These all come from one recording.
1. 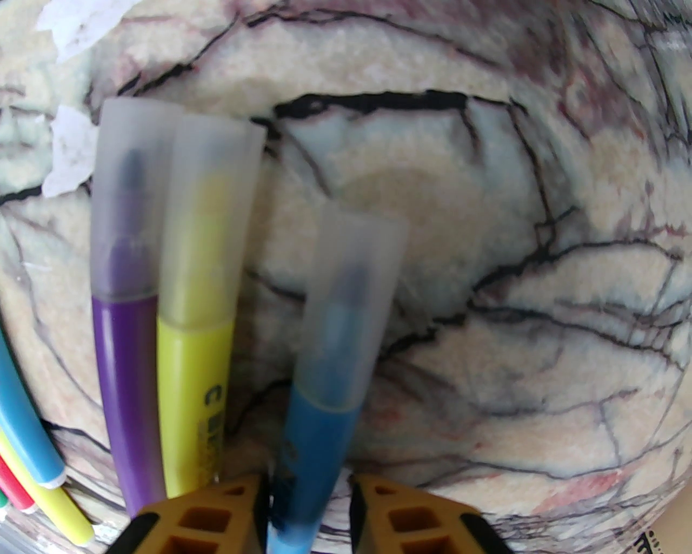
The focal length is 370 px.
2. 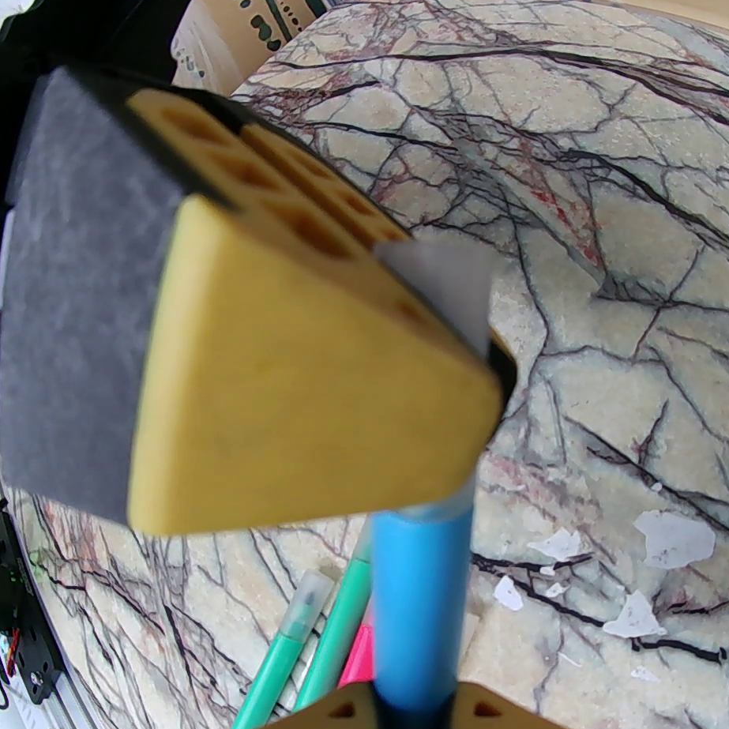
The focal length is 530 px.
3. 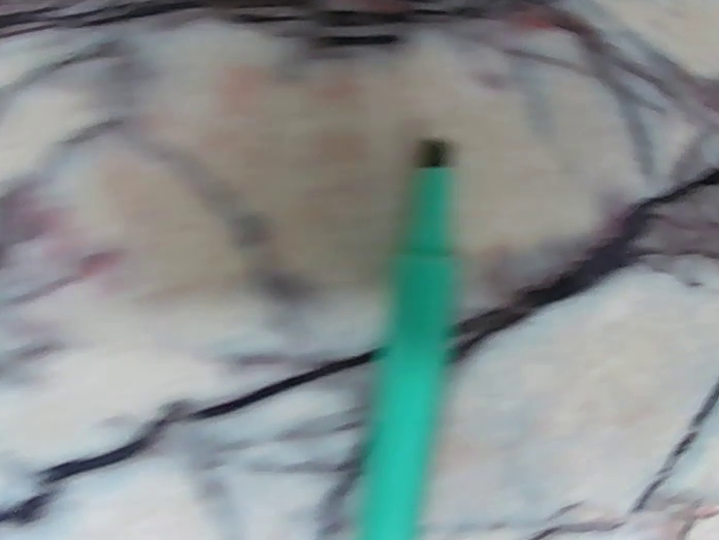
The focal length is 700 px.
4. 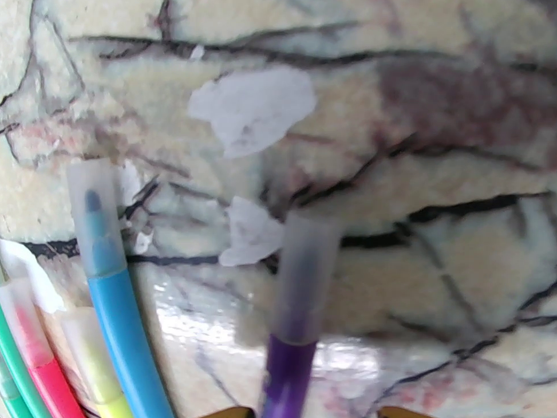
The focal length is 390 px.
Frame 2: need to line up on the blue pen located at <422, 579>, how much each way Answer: 1 millimetre left and 30 millimetres up to line up with the blue pen located at <422, 579>.
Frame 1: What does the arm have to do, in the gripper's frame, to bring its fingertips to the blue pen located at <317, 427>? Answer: You'd move 1 millimetre left, 29 millimetres up and 12 millimetres back.
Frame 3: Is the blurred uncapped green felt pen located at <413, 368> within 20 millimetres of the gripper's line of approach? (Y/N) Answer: N
